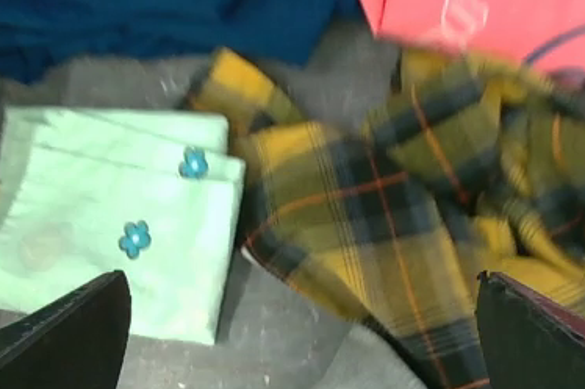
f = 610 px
Q: Of the two sideways gaps around the plaid shirt seen at <480, 174>, is the gap to the left border the larger one?
A: Yes.
Q: If the plaid shirt seen at <480, 174> were pushed a little toward the left edge of the frame, would it get farther from the centre?
A: No.
